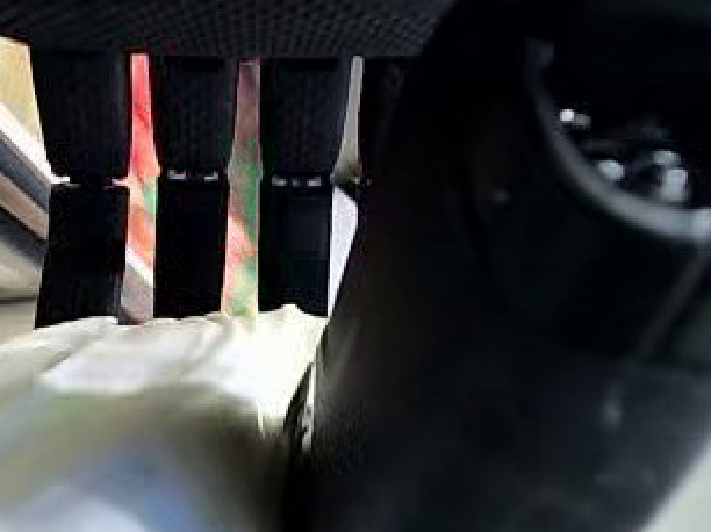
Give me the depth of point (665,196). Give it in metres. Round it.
About 0.05m.
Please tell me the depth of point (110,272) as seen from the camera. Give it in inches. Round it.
That's 6in.
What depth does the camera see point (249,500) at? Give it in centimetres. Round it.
Maybe 8cm.
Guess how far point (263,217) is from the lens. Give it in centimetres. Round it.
I'd estimate 15cm.
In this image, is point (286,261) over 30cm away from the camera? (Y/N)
N
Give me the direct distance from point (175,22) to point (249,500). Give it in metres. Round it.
They're about 0.05m apart.
